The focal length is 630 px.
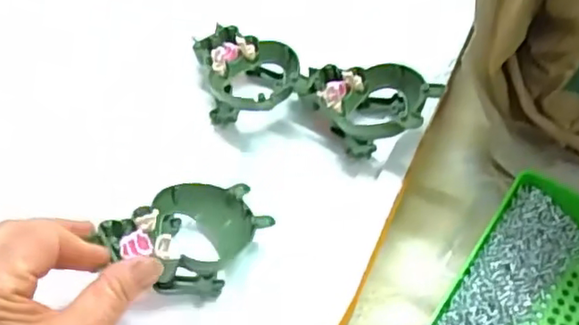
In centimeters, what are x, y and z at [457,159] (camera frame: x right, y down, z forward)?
(11.5, -0.2, 43.3)

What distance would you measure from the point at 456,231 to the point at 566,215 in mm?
66

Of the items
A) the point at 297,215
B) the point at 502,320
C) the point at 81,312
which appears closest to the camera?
the point at 81,312

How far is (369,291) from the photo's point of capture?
0.385m

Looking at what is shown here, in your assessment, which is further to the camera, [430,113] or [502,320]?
[430,113]

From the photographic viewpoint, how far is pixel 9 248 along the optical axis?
272 mm

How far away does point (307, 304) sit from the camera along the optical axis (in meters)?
0.346

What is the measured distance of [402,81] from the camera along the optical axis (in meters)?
0.408

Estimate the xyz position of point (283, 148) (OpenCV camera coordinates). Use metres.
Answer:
(-0.004, -0.009, 0.416)

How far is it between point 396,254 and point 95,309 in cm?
19.3

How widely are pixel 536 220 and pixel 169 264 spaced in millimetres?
216

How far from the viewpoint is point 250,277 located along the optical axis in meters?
0.365

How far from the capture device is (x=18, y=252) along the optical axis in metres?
0.271

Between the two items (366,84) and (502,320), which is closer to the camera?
(502,320)

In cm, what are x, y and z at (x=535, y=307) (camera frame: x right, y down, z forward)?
(14.0, 8.3, 35.7)

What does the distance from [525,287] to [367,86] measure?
6.23 inches

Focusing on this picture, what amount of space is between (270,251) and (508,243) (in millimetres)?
139

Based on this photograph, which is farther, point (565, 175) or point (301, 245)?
point (565, 175)

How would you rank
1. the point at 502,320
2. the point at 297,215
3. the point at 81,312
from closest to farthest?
the point at 81,312 < the point at 502,320 < the point at 297,215

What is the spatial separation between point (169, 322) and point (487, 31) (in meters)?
0.254

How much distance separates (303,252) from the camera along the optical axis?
36.9 cm

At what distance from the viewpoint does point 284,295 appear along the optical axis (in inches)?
13.92

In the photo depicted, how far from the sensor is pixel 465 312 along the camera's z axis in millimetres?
343
